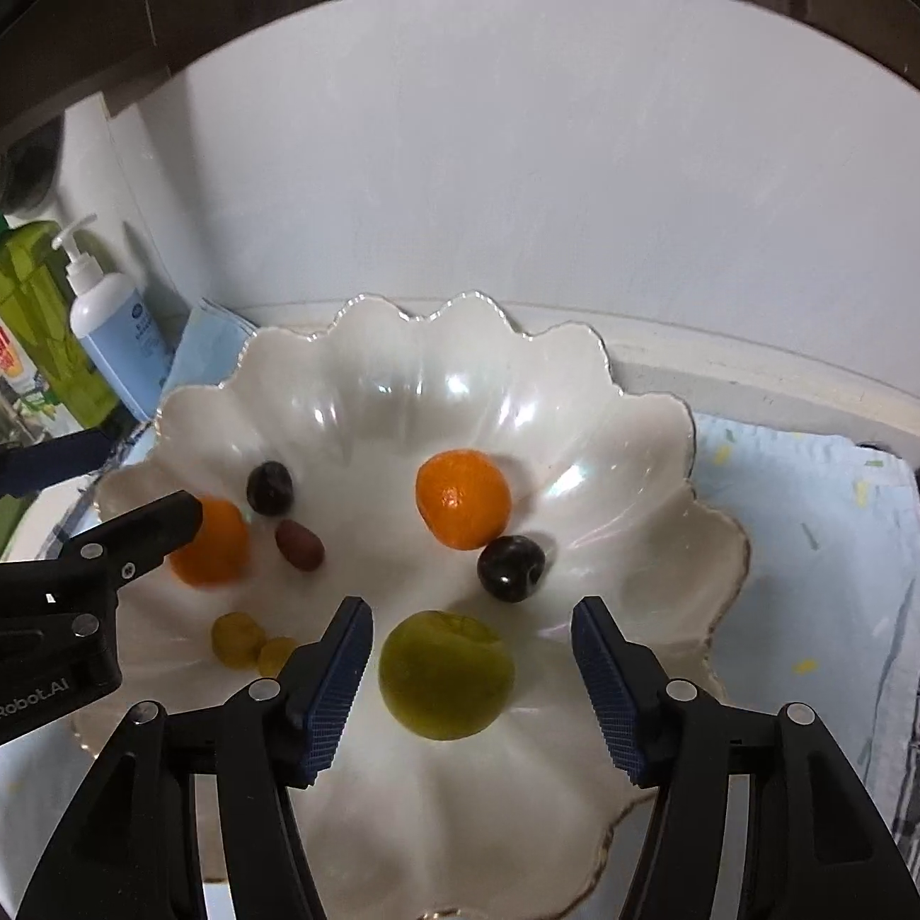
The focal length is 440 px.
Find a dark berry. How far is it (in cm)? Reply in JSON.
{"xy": [510, 567], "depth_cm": 17.6}
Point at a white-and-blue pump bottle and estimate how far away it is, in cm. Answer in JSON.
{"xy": [117, 337], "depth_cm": 22.4}
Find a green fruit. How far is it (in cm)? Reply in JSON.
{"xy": [448, 672], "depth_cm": 12.8}
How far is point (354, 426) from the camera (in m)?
0.243
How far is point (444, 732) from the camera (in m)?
0.130
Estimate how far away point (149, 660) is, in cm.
15.1
